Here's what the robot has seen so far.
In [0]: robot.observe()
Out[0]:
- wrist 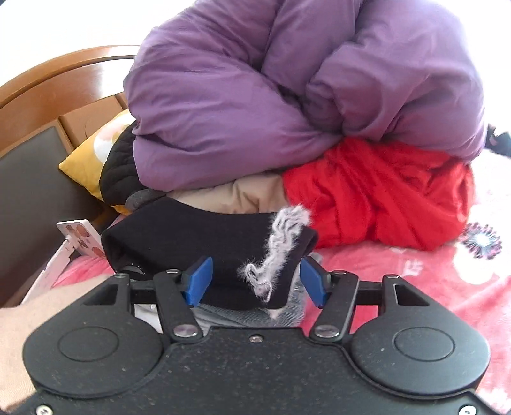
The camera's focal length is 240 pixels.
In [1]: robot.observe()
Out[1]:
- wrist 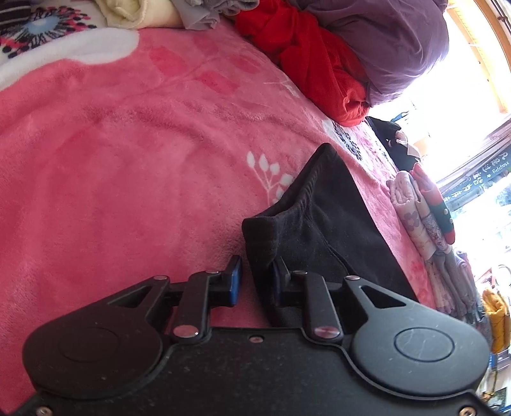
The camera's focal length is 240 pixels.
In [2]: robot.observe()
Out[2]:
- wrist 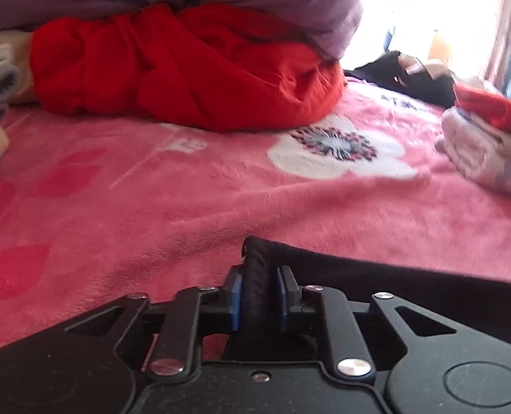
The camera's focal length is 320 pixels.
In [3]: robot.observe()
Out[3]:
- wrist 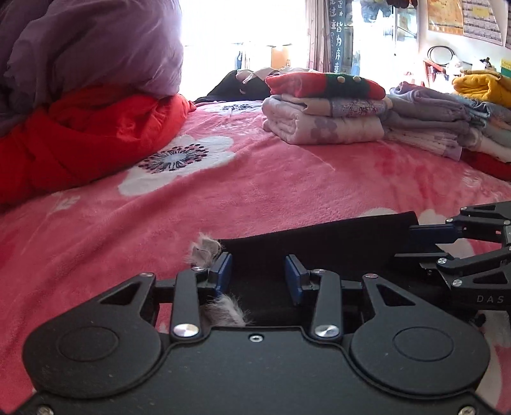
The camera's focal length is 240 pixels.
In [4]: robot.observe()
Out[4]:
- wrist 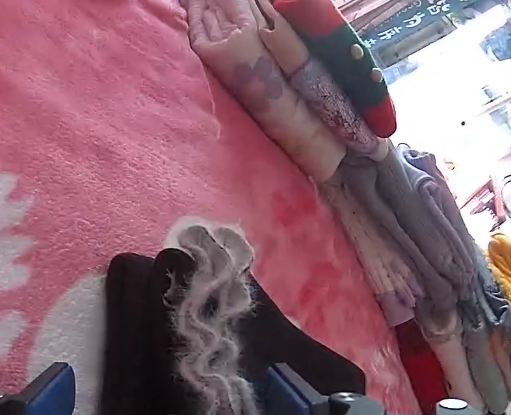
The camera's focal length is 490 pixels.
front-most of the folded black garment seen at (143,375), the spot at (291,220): folded black garment seen at (143,375)
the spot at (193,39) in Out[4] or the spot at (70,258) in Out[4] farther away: spot at (193,39) in Out[4]
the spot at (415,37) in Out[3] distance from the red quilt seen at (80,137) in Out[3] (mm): 2146
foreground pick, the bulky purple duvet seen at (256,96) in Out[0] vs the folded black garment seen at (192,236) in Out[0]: folded black garment
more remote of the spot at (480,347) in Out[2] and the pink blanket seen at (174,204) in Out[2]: pink blanket seen at (174,204) in Out[2]
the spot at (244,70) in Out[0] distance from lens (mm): 355
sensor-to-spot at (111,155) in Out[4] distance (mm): 219
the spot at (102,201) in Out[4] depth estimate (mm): 199
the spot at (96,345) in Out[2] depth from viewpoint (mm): 63
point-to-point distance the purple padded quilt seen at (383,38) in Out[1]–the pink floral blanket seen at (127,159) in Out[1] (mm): 511
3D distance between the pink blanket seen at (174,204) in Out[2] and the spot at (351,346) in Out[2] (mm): 169
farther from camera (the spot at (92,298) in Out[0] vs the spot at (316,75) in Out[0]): spot at (316,75) in Out[0]
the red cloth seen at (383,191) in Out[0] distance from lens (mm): 330
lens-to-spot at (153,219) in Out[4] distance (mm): 228
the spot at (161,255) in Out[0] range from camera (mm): 211
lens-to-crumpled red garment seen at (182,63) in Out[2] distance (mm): 306
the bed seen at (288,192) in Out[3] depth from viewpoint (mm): 258
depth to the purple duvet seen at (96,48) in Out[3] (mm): 238
